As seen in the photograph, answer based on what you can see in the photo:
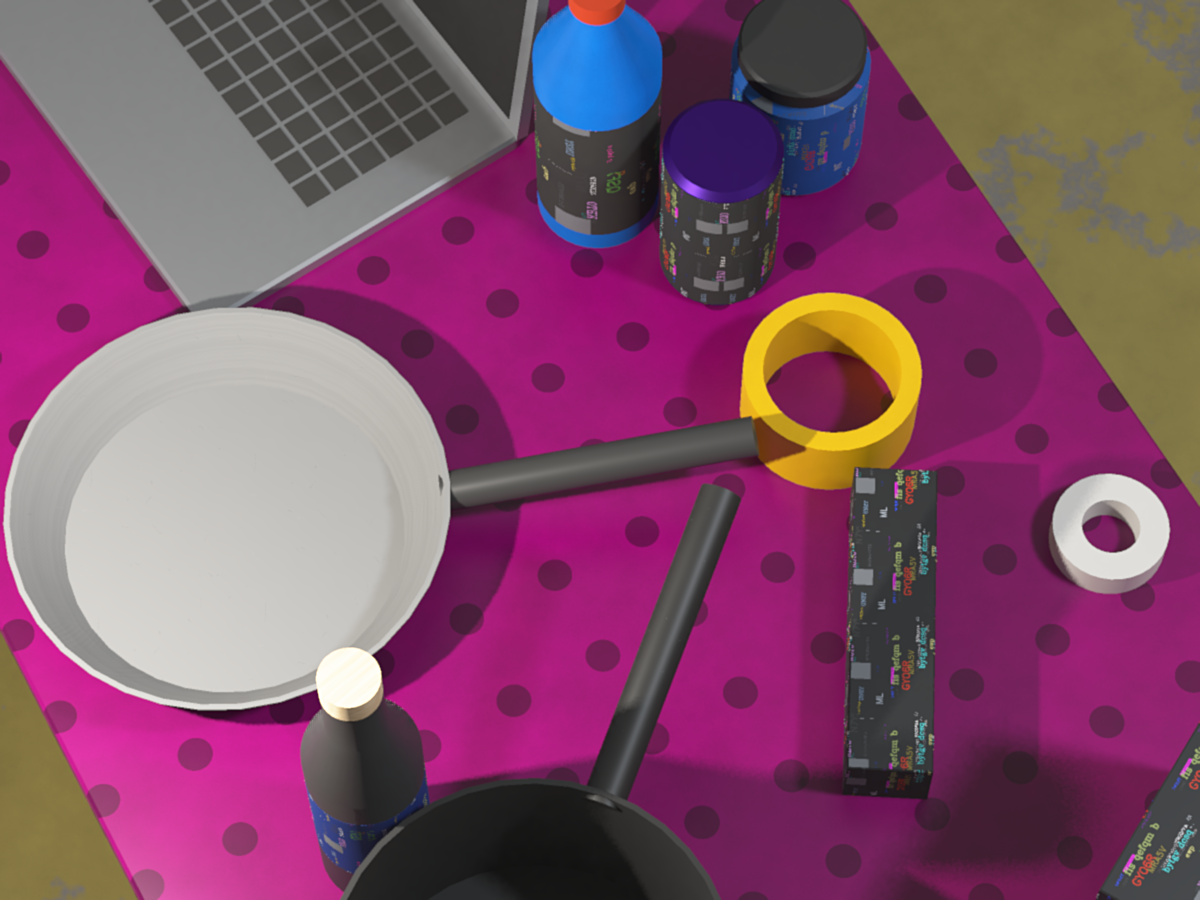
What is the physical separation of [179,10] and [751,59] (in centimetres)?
35.8

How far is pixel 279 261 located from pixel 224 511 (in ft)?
0.510

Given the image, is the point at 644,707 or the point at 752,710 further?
the point at 752,710

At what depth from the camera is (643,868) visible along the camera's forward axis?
177.0 cm

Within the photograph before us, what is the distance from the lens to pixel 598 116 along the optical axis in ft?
6.105

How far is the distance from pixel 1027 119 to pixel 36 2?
3.791 feet

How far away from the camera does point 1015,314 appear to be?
196.7 cm

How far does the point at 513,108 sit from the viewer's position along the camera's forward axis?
1991 mm

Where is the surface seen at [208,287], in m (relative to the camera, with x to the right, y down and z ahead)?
(-0.221, -0.092, 1.963)

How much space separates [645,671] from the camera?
1733 millimetres

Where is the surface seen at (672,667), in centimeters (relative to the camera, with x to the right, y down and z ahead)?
(3.6, 10.9, 173.8)

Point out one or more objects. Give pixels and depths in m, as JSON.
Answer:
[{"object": "pan", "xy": [257, 503], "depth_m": 1.911}, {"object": "can", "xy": [720, 201], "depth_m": 1.864}]

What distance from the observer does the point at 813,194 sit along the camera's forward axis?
6.572 ft

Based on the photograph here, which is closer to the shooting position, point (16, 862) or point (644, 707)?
point (644, 707)

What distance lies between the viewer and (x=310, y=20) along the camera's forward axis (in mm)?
2042

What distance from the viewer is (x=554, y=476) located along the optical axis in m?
1.863

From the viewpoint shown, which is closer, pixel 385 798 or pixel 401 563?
pixel 385 798

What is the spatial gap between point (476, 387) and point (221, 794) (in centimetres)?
27.6
